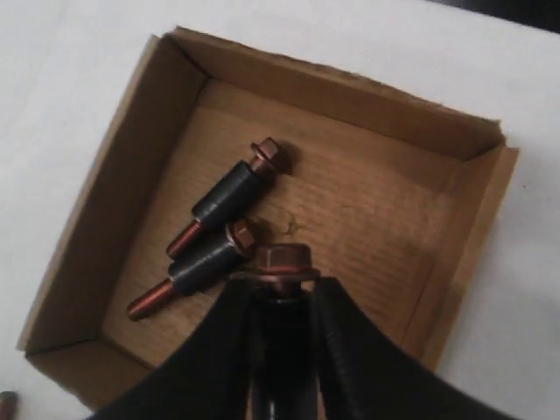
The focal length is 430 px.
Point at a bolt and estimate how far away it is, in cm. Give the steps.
Pixel: (238, 190)
Edge pixels: (167, 254), (280, 147)
Apparent size = sqrt((280 - 167)**2 + (254 - 147)**2) = 156 px
Real size ~ 7.6 cm
Distance = focal length * real size / apparent size = 430 * 7.6 / 156 = 20.9 cm
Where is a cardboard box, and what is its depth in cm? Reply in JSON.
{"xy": [394, 192], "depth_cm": 19.7}
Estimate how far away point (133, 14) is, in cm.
25.1
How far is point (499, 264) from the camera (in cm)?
18.4
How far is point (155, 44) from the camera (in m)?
0.196
